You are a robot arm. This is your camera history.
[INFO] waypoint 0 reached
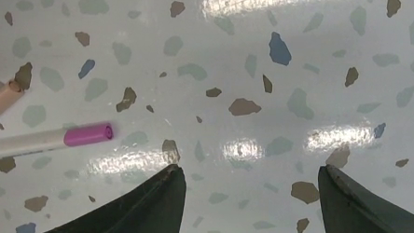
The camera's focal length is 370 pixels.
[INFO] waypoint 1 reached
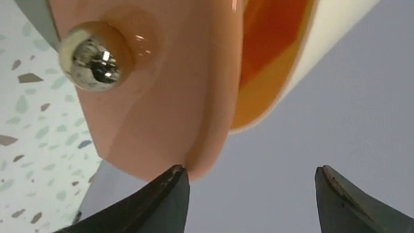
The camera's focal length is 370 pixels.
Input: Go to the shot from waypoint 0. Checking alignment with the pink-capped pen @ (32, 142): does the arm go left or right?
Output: left
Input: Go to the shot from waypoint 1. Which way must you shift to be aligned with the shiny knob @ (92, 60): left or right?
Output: left
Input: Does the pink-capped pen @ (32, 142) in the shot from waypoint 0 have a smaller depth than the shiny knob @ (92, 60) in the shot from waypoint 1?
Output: nope
